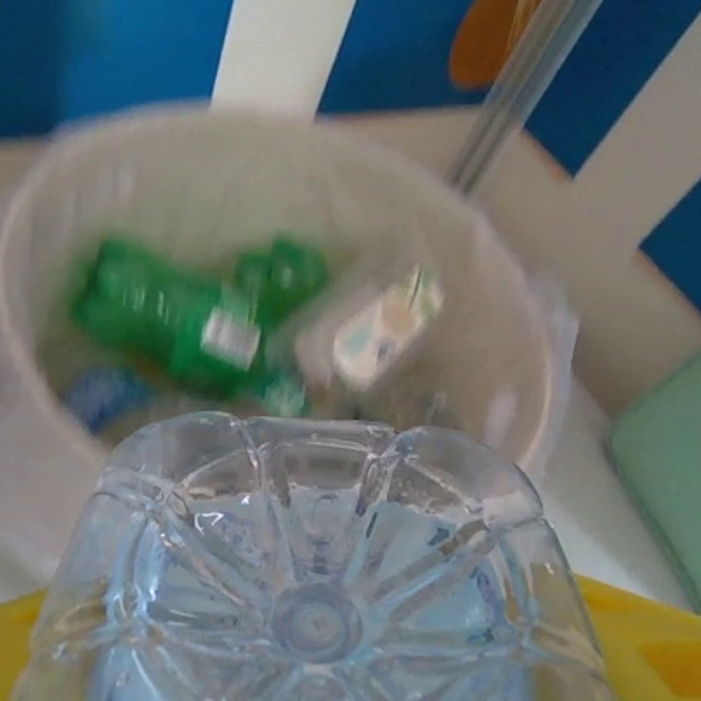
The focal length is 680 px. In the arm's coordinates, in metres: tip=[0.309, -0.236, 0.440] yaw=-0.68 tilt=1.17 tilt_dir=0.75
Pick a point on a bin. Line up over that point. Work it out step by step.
Bin: at (19, 255)
Where the gripper would land: below the image
Error right in the image ≈ -0.087 m
Error up in the image ≈ 0.183 m
Image right, in the arm's axes = (cos(yaw), sin(yaw)) = (cos(-0.68), sin(-0.68)) = (0.778, -0.629)
Image up, in the arm's axes = (-sin(yaw), cos(yaw)) = (0.629, 0.778)
Move = error right × image right + error up × image up = -0.087 × (0.778, -0.629) + 0.183 × (0.629, 0.778) = (0.047, 0.197) m
Goal = tip + move = (0.309, -0.236) + (0.047, 0.197) = (0.356, -0.039) m
Length of the move = √(0.047² + 0.197²) = 0.203 m
Lined up before moving (within 0.02 m)? 0.203 ≥ 0.02, so no
